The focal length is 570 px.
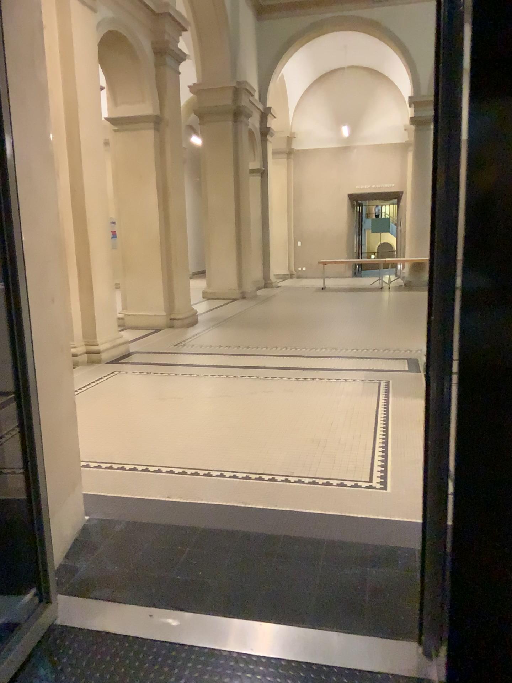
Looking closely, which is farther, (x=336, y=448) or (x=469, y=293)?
(x=336, y=448)

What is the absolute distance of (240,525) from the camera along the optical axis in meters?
2.76

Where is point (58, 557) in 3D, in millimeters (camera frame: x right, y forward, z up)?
(-868, 2473, -954)

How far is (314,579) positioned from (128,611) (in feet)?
2.43

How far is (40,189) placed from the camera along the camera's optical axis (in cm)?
229

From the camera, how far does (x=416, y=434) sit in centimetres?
391

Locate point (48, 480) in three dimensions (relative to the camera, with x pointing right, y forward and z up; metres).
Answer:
(-0.91, 2.47, -0.61)

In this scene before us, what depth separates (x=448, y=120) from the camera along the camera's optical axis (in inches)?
62.4

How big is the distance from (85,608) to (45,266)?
136 centimetres

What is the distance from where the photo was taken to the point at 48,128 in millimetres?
2455

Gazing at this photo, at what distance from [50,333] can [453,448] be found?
5.75 ft

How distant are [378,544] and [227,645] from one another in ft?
2.85

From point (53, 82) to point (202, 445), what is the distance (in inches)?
91.6

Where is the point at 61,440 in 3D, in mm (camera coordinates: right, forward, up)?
(-899, 2598, -463)

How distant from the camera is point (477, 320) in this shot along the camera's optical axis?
1.31 meters

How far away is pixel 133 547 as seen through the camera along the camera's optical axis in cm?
259

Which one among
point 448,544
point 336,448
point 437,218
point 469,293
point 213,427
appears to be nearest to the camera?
point 469,293

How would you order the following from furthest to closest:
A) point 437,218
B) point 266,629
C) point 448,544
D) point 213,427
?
point 213,427 > point 266,629 > point 437,218 > point 448,544

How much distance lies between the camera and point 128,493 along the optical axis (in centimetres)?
315

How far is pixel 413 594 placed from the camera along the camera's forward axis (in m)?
2.14

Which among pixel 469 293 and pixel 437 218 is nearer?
pixel 469 293

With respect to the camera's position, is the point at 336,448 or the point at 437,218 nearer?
the point at 437,218

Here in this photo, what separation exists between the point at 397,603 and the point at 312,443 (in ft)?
5.67
